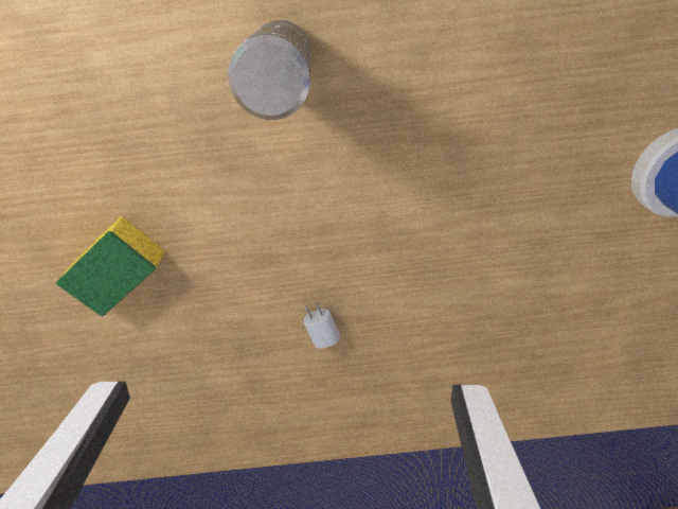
pixel (257, 226) → the sponge at (111, 267) length ... 14.9 cm
the charger at (321, 328) → the can at (271, 70) length ... 31.1 cm
pixel (335, 159) → pixel (598, 438) length ... 208.0 cm
pixel (406, 247) → pixel (648, 29) length ... 29.5 cm
pixel (319, 290) → pixel (381, 87) length ... 22.9 cm
